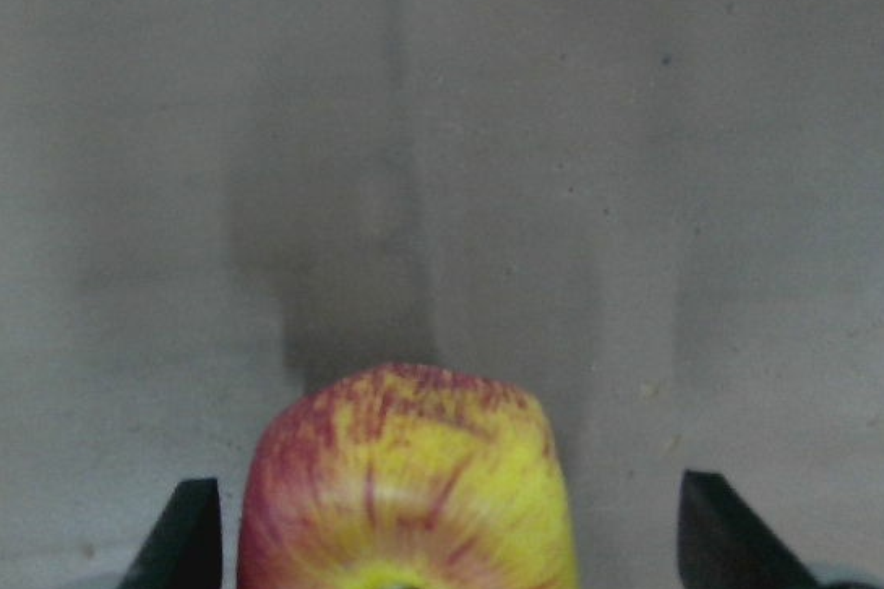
Input: Depth to the apple located at <406, 489>, please. Use centimetres.
Output: 11.2 cm
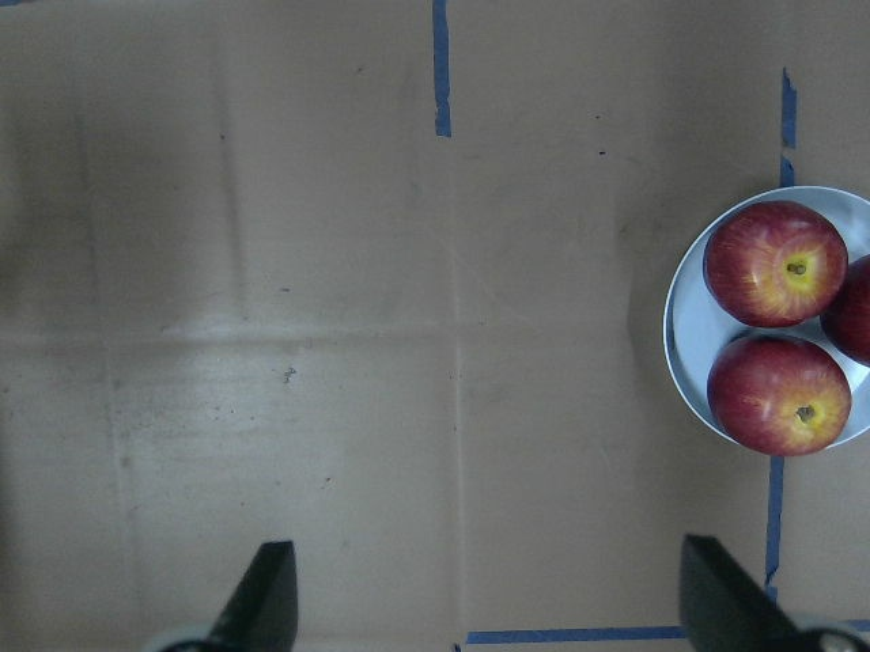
Input: Depth to the plate located at <699, 326>, please. Use centimetres.
Output: 43.8 cm
